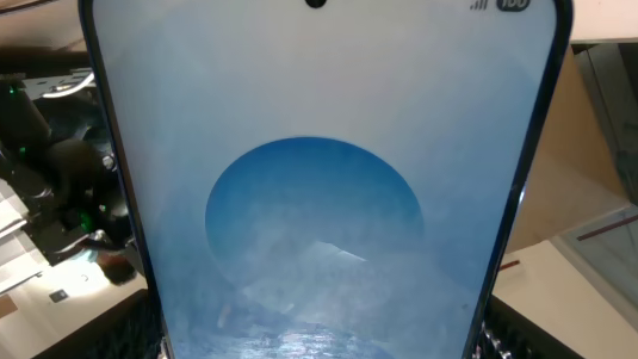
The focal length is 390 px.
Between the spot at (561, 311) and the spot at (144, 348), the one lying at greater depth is the spot at (561, 311).
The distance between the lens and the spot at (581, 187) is 89 cm.
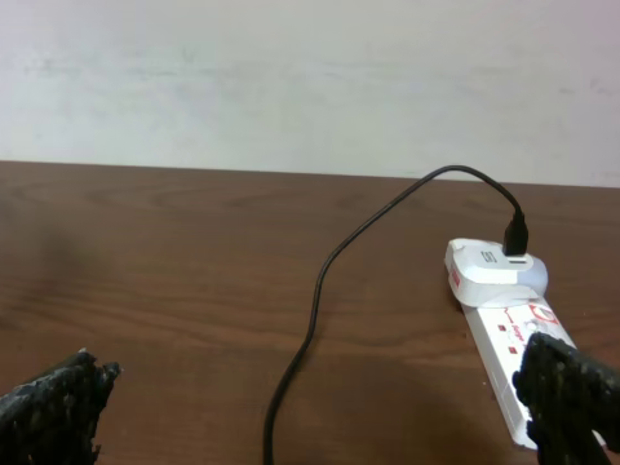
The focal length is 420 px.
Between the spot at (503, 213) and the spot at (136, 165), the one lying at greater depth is the spot at (136, 165).
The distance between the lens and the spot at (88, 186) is 58 cm.
